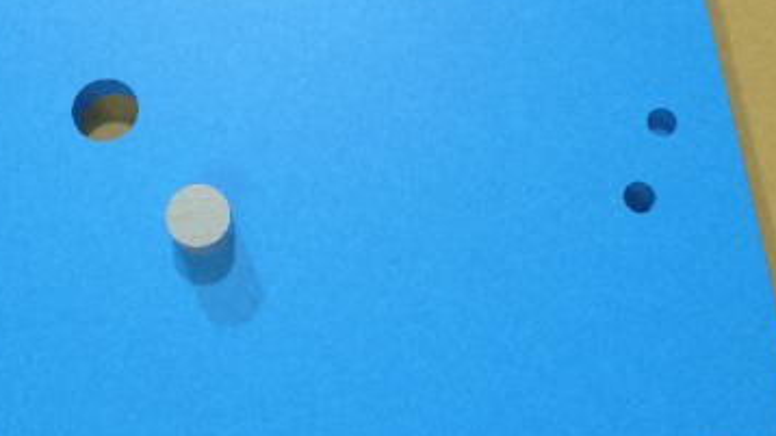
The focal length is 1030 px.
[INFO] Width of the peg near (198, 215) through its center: 1.5cm
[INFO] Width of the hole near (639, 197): 0.8cm
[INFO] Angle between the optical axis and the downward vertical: 14 deg
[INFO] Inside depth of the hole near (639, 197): 0.8cm
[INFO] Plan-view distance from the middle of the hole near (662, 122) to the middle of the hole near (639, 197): 2.0cm
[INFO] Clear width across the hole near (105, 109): 1.7cm
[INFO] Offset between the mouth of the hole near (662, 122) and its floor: 0.5cm
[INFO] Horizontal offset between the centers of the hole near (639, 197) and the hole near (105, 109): 13.2cm
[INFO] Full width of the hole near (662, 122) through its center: 0.8cm
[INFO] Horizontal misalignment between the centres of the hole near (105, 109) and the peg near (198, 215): 3.8cm
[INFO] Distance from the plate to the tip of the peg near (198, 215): 1.0cm
